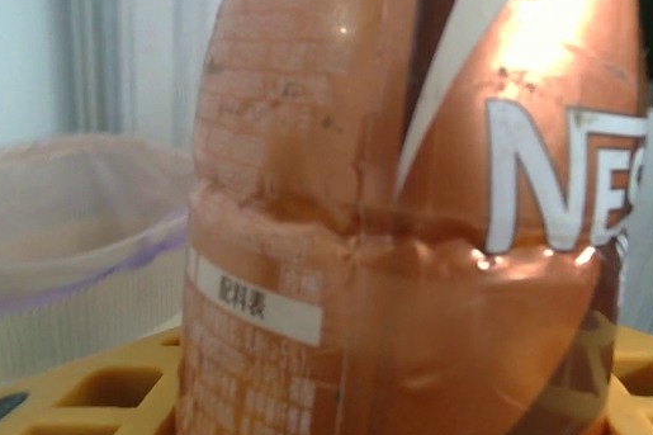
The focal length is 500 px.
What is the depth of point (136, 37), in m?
0.748
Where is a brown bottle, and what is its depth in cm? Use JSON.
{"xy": [420, 135], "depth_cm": 5.0}
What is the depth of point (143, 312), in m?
0.413
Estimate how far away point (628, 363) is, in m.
0.068
